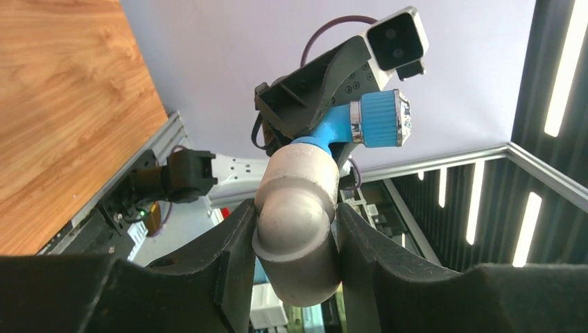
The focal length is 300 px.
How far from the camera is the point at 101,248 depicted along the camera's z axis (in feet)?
1.43

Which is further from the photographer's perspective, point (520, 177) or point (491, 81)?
point (520, 177)

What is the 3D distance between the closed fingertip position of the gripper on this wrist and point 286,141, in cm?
10.4

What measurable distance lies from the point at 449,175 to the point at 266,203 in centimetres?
429.2

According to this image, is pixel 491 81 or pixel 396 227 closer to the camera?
pixel 491 81

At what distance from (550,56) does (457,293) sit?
2706 millimetres

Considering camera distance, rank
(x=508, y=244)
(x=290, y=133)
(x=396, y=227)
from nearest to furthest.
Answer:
(x=290, y=133) < (x=508, y=244) < (x=396, y=227)

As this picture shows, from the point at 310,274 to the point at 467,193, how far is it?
396.8 cm

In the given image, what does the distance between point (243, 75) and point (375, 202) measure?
4605 millimetres

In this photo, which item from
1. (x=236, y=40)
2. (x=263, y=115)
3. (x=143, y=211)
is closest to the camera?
(x=263, y=115)

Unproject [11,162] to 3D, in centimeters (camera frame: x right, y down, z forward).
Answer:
(-32.0, -0.8, 32.9)

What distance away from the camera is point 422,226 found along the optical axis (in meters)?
4.65

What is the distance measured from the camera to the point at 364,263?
0.247 feet

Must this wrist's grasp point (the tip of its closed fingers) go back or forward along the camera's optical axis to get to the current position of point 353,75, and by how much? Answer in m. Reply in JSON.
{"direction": "forward", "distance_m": 0.104}

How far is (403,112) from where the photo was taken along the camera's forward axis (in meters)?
0.18

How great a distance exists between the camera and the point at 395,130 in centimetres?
18.6

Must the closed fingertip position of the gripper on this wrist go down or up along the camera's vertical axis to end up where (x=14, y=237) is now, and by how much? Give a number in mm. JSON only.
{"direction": "down", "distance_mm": 55}

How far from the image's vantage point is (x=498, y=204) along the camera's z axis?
117.30 inches

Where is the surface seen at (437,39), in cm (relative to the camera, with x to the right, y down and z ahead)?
(33.9, -32.0, 72.9)

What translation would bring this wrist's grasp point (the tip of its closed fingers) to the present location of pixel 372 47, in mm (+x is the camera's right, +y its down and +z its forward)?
(66, -128, 119)

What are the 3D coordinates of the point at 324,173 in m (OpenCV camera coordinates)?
(0.011, 0.002, 0.136)

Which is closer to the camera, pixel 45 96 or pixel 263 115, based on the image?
pixel 263 115

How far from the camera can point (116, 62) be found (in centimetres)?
55.8

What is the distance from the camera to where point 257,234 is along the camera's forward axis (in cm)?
12.1

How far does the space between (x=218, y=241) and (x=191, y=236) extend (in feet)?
2.34

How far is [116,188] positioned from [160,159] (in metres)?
0.18

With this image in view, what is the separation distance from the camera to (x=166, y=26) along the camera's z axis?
0.69 m
